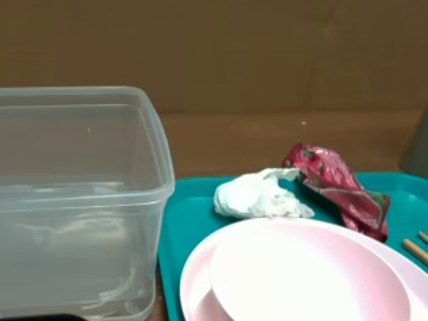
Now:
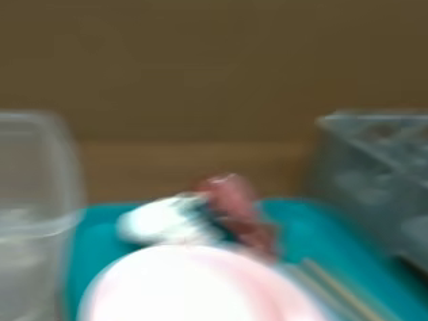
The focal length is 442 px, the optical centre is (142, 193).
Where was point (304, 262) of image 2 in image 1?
[421, 237]
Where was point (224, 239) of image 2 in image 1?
[325, 212]
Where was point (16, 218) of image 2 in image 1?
[111, 191]
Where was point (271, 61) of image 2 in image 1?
[377, 19]
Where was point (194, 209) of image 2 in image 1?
[293, 180]
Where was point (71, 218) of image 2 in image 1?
[170, 187]
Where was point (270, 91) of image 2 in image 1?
[375, 52]
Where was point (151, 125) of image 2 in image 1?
[242, 95]
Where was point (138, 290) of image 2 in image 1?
[239, 262]
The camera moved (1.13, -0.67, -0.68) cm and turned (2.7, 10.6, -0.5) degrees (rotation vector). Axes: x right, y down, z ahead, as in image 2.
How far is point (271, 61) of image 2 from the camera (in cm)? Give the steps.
In image 1: (377, 19)
Lens distortion: small
Corrected for the turn = (377, 19) rotated by (-2.7, -10.6, 0.5) degrees = (279, 56)
Parallax in x = 279 - 271 = 8 px, too small to triangulate
Estimated depth ≈ 64.4 cm
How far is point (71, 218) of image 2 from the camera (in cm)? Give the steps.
In image 1: (170, 187)
Lens distortion: small
Corrected for the turn = (170, 187) rotated by (-2.7, -10.6, 0.5) degrees = (88, 208)
Parallax in x = 88 - 71 = 17 px
Pixels from centre = 88 - 142 = -54 px
Depth = (focal length × move right - pixels from centre × move ahead) / parallax = (442 × 1.13 - (-54) × (-0.68)) / 17 = (499.46 - 36.72) / 17 = 462.74 / 17 = 27.2 cm
